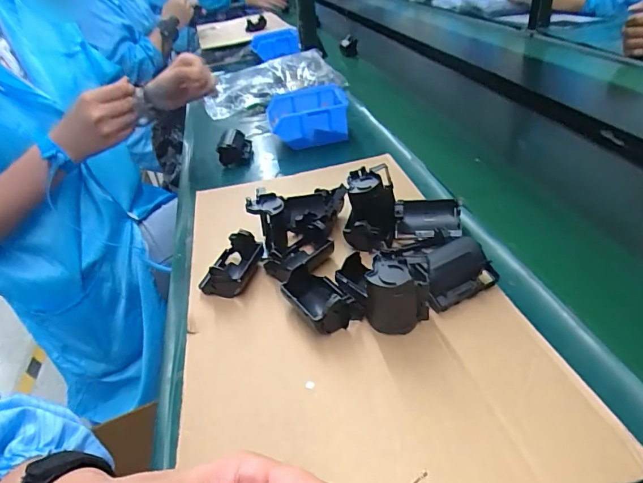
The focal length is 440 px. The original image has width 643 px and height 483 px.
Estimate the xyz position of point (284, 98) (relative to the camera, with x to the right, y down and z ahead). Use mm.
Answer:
(-68, -264, 814)

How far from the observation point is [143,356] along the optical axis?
789mm

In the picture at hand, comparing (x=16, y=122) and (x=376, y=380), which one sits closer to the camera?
(x=376, y=380)

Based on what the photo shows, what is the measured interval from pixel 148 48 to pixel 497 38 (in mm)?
1132

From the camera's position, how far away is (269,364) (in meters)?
0.385

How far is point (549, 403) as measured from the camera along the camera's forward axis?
313 millimetres

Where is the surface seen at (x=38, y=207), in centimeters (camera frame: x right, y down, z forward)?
(-42.7, -5.2, 66.3)

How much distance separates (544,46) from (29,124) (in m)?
1.202

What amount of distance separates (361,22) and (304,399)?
1833 millimetres

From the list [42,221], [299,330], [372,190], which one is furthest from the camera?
[42,221]

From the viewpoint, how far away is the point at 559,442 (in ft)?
0.943

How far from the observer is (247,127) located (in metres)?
0.907

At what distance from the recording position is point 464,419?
0.313 metres

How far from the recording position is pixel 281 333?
1.352 feet

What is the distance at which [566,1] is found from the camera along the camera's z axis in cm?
143.0

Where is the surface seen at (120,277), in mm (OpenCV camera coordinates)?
(-338, 61, 739)

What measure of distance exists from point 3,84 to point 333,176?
48.8 centimetres

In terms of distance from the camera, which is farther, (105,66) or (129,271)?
(105,66)

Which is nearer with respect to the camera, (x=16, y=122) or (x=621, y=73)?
(x=16, y=122)

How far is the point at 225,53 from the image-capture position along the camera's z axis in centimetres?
141.5

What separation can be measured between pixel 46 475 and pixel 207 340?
0.212 m

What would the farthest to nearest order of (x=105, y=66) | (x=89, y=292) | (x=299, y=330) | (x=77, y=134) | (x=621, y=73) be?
(x=621, y=73)
(x=105, y=66)
(x=89, y=292)
(x=77, y=134)
(x=299, y=330)

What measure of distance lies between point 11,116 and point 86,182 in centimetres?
13.4
